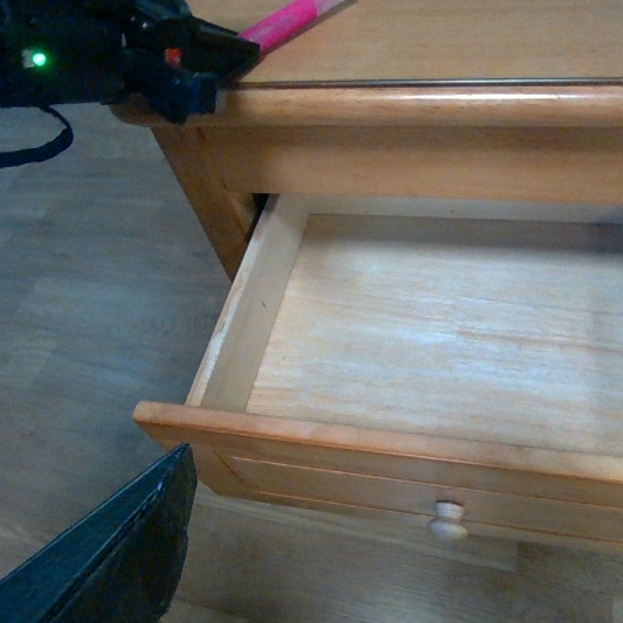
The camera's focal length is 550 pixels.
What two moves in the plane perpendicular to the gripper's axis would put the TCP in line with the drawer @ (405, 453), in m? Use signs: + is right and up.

[0.014, -0.127]

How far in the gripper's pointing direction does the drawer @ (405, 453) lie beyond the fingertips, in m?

0.140

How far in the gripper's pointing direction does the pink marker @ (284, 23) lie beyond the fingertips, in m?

0.331

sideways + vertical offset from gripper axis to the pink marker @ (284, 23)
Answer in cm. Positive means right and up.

[-6.1, 6.9]

